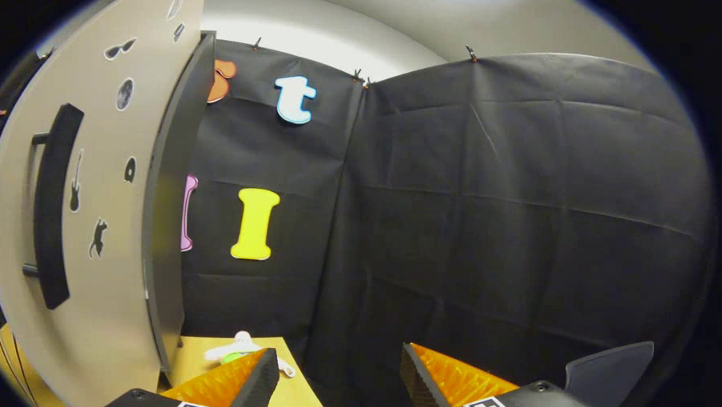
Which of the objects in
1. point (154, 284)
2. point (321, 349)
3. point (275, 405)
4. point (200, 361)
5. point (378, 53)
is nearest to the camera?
point (154, 284)

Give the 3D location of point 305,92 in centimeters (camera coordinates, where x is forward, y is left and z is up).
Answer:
(105.8, 23.8, 58.8)

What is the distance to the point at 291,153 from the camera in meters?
1.023

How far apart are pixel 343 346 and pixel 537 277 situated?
2.772 ft

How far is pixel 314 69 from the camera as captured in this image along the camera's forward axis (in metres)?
1.099

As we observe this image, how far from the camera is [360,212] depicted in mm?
1048

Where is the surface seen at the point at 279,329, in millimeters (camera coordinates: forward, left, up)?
(998, 368, -651)

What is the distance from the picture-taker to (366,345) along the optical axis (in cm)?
88.5

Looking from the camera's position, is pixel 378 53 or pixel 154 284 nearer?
pixel 154 284

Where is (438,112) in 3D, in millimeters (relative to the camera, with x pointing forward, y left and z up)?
(922, -307, 412)

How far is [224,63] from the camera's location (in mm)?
822

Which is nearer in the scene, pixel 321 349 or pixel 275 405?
pixel 275 405

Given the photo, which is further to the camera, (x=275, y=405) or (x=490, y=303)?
(x=490, y=303)

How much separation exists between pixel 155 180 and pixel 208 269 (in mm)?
625

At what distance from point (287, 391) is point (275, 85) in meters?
1.273

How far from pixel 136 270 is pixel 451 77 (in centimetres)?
122.0

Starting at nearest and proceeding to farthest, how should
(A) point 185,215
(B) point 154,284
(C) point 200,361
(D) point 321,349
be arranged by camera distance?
(B) point 154,284 → (C) point 200,361 → (A) point 185,215 → (D) point 321,349

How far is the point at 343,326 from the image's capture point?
0.987 meters

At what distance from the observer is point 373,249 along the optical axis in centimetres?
96.9

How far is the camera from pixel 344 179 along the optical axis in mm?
1145

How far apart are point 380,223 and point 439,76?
0.775 m

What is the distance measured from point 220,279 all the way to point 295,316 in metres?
0.415

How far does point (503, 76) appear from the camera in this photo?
30.02 inches
